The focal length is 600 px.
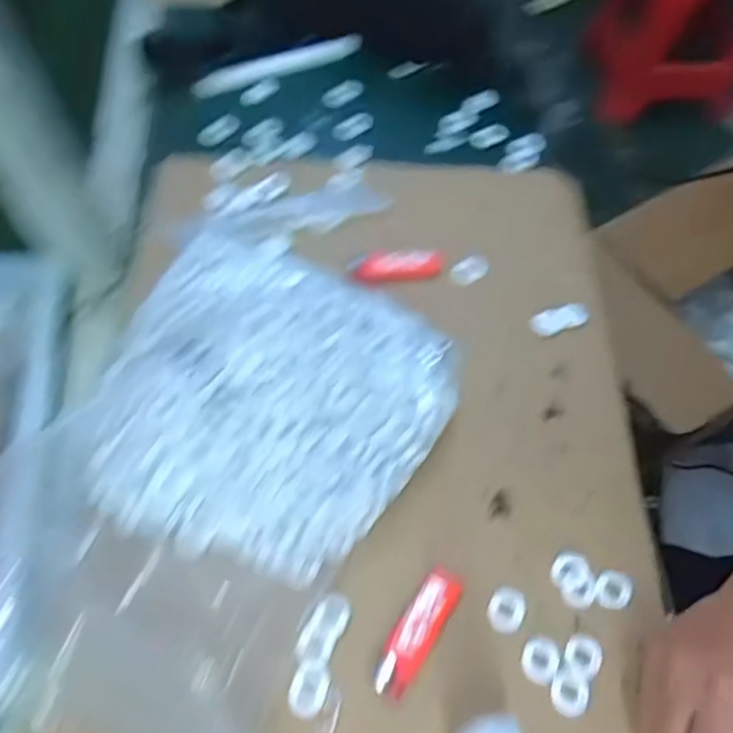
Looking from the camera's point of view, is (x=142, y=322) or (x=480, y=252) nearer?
(x=142, y=322)

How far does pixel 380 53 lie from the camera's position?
2.302ft

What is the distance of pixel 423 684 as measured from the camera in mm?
394

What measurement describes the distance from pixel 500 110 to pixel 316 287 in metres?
1.30

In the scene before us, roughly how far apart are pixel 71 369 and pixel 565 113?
1517 mm

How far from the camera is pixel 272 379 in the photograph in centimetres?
43.7

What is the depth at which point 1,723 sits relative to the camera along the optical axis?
0.36 m

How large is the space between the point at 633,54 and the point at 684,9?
13.0cm

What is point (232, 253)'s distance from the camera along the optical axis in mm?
502

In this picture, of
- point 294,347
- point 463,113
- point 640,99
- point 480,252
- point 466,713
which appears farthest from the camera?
point 640,99

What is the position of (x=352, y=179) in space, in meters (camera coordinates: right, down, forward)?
(-0.014, -0.181, 0.584)

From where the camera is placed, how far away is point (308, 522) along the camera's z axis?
16.37 inches

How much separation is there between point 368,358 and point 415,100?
361 mm

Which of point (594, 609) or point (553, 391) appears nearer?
point (594, 609)

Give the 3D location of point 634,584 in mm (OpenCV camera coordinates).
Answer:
(186, 151, 419)

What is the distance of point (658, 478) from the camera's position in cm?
120.7

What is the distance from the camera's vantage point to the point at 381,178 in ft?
1.91

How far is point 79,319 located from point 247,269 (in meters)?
0.14

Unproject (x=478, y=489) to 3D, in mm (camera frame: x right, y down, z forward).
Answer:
(84, 93, 455)

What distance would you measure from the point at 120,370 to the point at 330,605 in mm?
225

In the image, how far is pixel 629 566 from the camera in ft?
1.41

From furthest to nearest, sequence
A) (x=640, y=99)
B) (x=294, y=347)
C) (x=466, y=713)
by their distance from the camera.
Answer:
(x=640, y=99) → (x=294, y=347) → (x=466, y=713)

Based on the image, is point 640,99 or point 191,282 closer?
point 191,282
